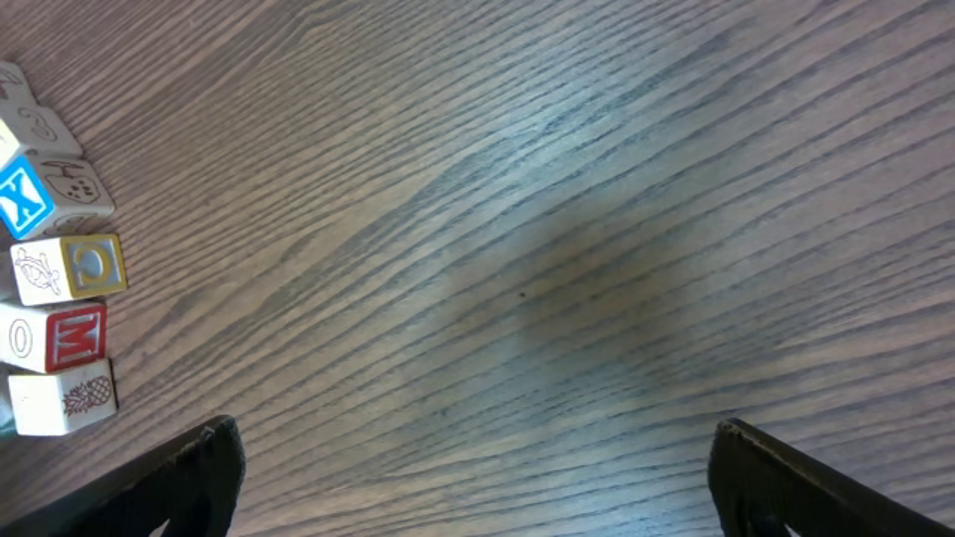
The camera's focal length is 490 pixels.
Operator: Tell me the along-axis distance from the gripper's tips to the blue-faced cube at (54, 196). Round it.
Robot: 0.14 meters
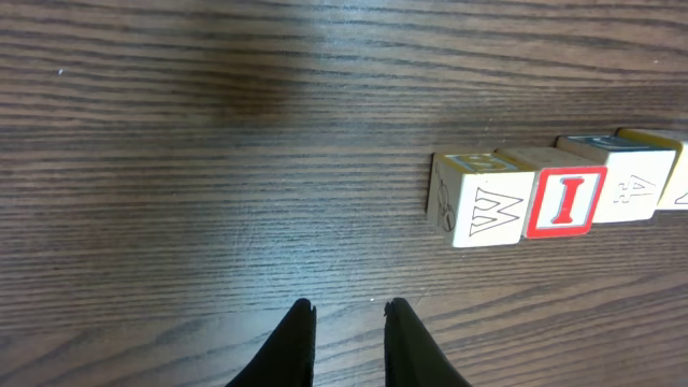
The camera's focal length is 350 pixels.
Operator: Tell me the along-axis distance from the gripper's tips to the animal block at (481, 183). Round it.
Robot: 0.04 meters
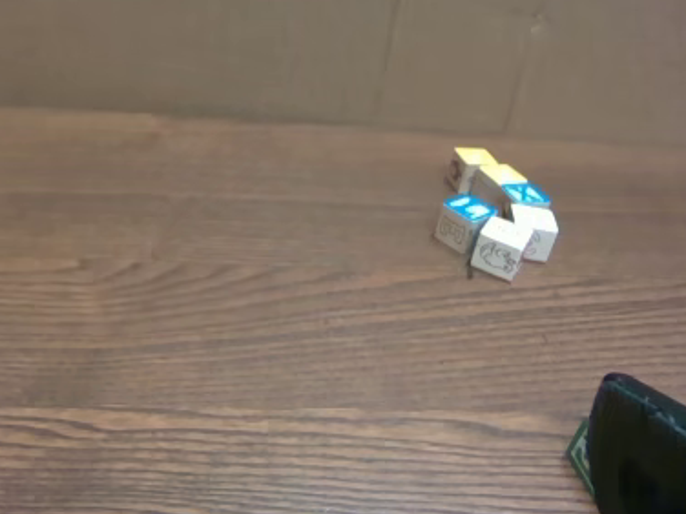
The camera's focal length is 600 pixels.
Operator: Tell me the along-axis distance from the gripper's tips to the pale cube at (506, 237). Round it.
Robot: 0.28 meters
